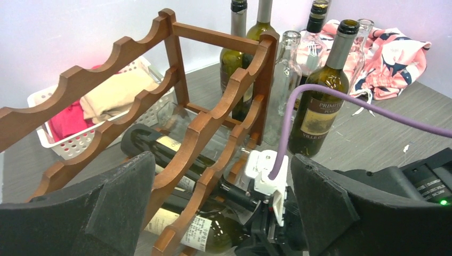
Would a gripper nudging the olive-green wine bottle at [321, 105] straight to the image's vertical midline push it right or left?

Left.

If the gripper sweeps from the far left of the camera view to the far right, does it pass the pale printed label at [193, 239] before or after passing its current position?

Before.

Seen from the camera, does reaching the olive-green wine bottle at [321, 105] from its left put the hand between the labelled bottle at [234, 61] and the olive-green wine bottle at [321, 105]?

Yes.

